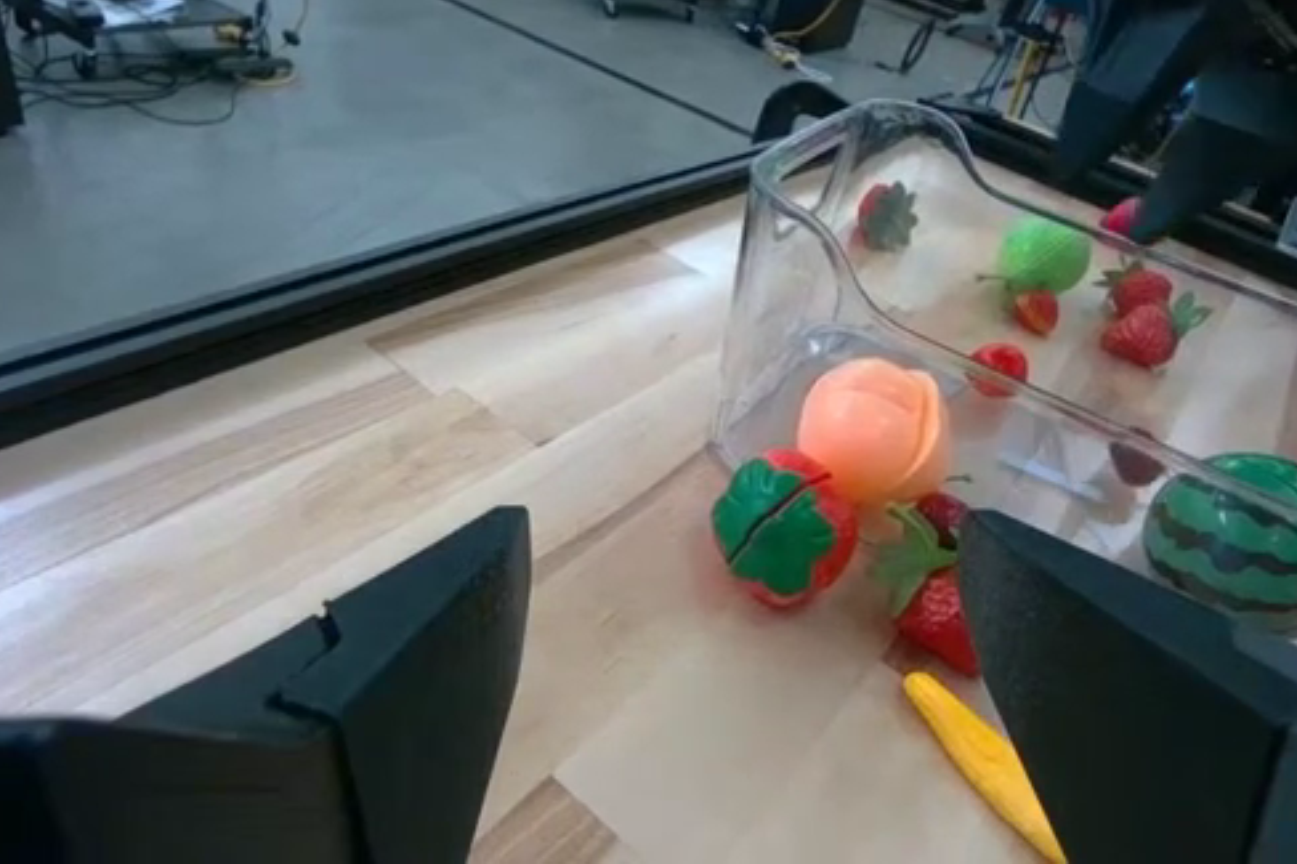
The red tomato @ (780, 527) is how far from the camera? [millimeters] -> Somewhere near 264 mm.
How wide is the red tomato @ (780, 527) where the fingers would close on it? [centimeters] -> It's about 4.0 cm across.
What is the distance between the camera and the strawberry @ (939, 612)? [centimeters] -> Depth: 27.4 cm.
